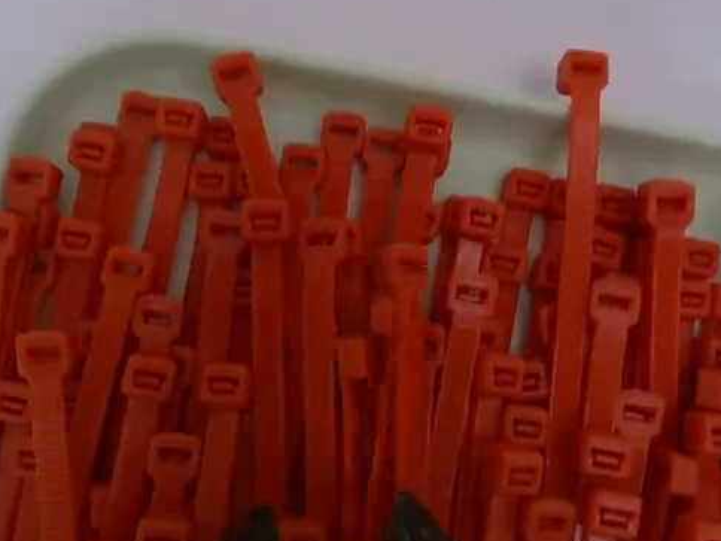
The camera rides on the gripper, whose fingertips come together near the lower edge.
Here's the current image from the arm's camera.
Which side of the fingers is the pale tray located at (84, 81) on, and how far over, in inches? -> left by 2.1
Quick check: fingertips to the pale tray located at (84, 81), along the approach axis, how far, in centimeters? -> 6.4
